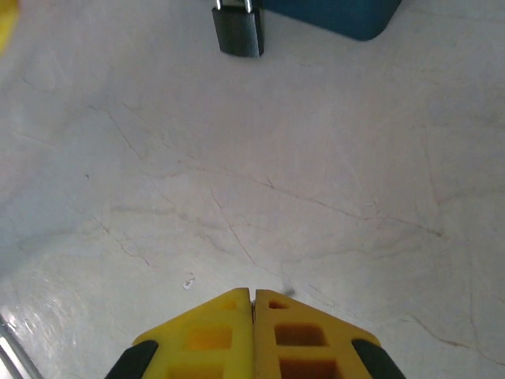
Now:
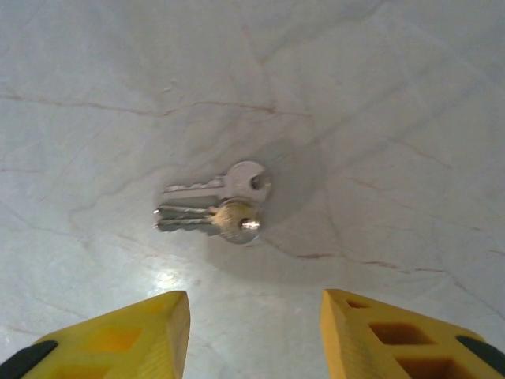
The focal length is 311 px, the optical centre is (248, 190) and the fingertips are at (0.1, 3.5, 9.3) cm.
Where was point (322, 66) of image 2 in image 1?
[483, 216]
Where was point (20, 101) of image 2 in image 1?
[274, 189]
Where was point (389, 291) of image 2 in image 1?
out of view
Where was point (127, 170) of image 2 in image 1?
[328, 245]
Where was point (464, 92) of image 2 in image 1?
out of view
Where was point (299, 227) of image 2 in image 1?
[445, 318]
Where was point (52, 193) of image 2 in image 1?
[274, 247]
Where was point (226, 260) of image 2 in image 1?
[382, 324]
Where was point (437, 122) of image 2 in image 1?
out of view
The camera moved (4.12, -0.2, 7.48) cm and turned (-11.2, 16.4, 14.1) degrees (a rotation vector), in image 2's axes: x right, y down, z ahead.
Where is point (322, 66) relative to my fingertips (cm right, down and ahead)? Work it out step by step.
Match in image 1: (483, 216)
Lens distortion: small
Corrected for the turn = (483, 216) rotated by (11.2, -16.4, -14.1) degrees = (361, 115)
Parallax in y = 115 - 66 = 49 px
Pixels from centre = 115 - 190 = -75 px
Depth = (focal length · move down - pixels from centre · move ahead) / parallax = (311 · (-0.2) - (-75) · 7.48) / 49 = (-62.2 - (-561)) / 49 = 498.8 / 49 = 10.2 cm
Right of the camera = (x - centre x) · depth / focal length = (322 - 248) · 10.2 / 311 = 2.4 cm
Down from the camera = (y - centre y) · depth / focal length = (66 - 190) · 10.2 / 311 = -4.1 cm
From the fingertips = (right, down, depth) - fingertips = (2.4, -4.1, 10.2) - (0.1, 3.5, 9.3) = (2.3, -7.6, 0.9) cm
Between the fingers? no
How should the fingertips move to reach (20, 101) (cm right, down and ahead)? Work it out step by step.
Match in image 1: (274, 189)
Lens distortion: small
Corrected for the turn = (274, 189) rotated by (11.2, -16.4, -14.1) degrees = (175, 132)
Parallax in x = 175 - 20 = 155 px
Pixels from centre = 175 - 248 = -73 px
Depth = (focal length · move right - pixels from centre · move ahead) / parallax = (311 · 4.12 - (-73) · 7.48) / 155 = (1281.32 - (-546.04)) / 155 = 1827.36 / 155 = 11.8 cm
Right of the camera ≈ -8.8 cm
Down from the camera ≈ -3.4 cm
From the fingertips = (right, down, depth) - fingertips = (-8.8, -3.4, 11.8) - (0.1, 3.5, 9.3) = (-8.9, -6.9, 2.5) cm
Between the fingers? no
